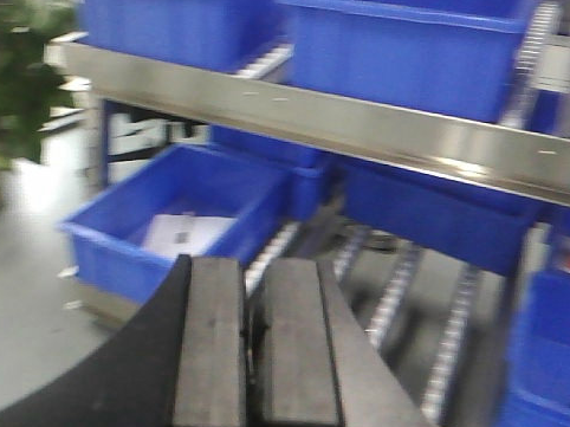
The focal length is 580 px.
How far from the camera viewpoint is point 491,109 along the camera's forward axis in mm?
856

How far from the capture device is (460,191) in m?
1.495

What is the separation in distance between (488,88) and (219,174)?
1073 millimetres

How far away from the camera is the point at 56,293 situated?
1.797 meters

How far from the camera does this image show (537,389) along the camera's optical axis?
4.560 feet

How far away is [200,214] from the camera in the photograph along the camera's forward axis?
1812 millimetres

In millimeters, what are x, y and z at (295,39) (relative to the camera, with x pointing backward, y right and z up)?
(-941, 17, 284)

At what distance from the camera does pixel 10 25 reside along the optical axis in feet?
5.790

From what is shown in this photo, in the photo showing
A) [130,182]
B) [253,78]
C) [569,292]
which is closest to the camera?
[253,78]

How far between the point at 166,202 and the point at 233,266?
172.8 cm

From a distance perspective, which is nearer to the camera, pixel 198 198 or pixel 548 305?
pixel 548 305

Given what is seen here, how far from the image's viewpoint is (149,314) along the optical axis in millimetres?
92

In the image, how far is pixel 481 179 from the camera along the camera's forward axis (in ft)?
2.959

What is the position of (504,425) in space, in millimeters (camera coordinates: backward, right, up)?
(-1076, 373, -361)

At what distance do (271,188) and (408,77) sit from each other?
0.728 m

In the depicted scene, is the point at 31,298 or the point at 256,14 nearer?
the point at 256,14

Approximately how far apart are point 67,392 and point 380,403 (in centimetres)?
4.0

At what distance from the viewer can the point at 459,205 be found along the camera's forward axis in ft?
4.933

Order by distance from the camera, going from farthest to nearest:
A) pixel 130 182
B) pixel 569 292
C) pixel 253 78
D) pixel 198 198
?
pixel 198 198 > pixel 130 182 > pixel 569 292 > pixel 253 78

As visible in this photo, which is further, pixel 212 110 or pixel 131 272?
pixel 131 272

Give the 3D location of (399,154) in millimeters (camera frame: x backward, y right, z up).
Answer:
(-927, 178, 93)

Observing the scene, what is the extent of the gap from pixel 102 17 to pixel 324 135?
411mm

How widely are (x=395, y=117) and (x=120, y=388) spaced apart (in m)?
0.853
